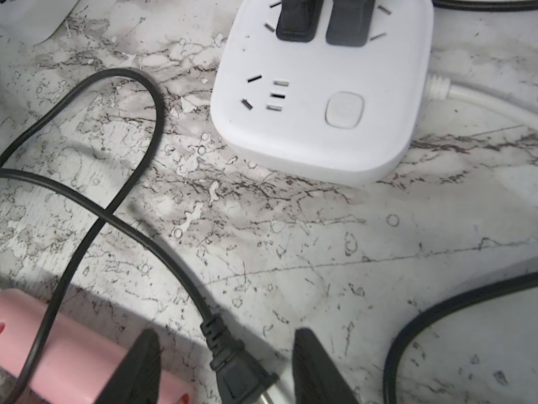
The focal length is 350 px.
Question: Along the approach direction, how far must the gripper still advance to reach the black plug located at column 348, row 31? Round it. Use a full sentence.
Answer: The forward distance from the fingertips along the gripper's pointing direction to the black plug located at column 348, row 31 is 11 cm.

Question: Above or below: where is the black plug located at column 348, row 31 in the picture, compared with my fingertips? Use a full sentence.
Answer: The black plug located at column 348, row 31 appears above the fingertips in the picture.

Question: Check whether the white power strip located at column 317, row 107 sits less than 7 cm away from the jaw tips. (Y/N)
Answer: N

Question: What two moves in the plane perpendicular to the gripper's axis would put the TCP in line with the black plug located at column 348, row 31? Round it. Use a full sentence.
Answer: Aligning the claw with the black plug located at column 348, row 31 in the end effector's frame takes 5 cm right and 6 cm up.

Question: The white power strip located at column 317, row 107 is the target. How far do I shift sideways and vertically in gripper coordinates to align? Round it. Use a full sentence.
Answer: The sideways and vertical offset from the gripper's axis to the white power strip located at column 317, row 107 is 4 cm right and 3 cm up.

